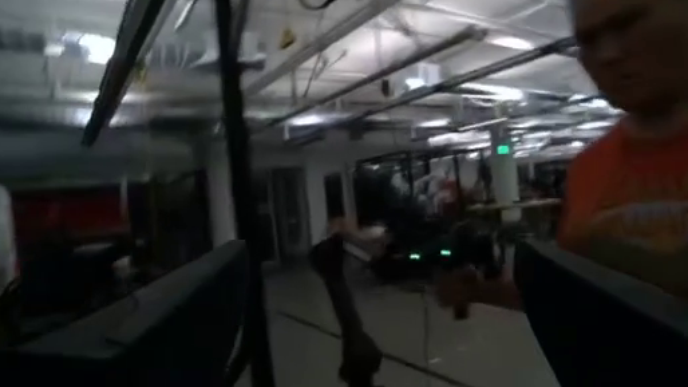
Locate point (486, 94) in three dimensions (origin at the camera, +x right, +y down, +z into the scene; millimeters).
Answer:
(1693, -1178, 5116)

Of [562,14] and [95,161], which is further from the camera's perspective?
[95,161]

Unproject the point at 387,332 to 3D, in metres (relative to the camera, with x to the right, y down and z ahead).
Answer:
(0.388, 1.240, 3.888)

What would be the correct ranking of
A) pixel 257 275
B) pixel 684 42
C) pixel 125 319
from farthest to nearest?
pixel 257 275, pixel 684 42, pixel 125 319

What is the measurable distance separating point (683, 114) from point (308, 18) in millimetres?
3438

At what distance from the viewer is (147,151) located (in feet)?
16.02

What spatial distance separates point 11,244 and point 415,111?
158.21 inches

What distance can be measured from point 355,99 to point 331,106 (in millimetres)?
296

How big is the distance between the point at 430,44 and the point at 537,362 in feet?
9.78

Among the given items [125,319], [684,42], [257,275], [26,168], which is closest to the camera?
[125,319]

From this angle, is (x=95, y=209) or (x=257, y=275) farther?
(x=95, y=209)

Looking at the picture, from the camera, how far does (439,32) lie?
164.23 inches

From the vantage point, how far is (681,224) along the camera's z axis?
0.58 meters

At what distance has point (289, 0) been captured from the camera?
343.8cm

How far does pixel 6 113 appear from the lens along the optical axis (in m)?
4.34

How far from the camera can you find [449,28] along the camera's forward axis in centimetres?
410.6

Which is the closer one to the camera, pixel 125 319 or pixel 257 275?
pixel 125 319

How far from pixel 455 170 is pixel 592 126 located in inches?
68.92

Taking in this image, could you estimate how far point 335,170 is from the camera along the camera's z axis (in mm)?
5096

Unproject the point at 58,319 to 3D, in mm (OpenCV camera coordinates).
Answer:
(-335, 147, 507)

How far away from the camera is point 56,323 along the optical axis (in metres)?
0.51

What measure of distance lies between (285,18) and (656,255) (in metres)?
3.56

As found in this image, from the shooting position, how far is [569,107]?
511.2cm
